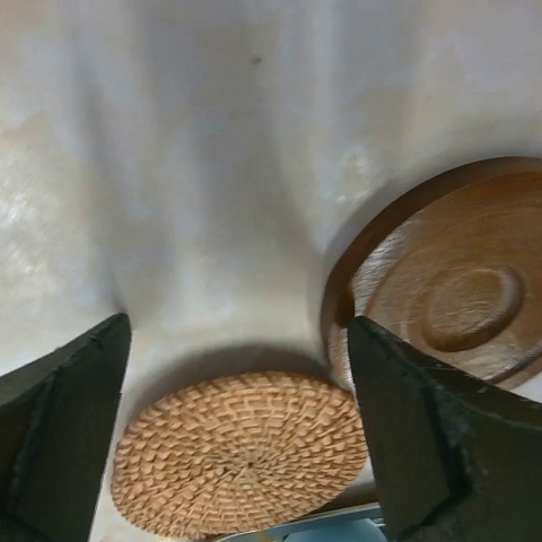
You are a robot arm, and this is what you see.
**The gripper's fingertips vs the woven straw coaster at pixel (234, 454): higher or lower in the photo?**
Higher.

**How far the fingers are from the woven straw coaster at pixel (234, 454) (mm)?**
61 mm.

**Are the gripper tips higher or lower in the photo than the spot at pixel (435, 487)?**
Higher.

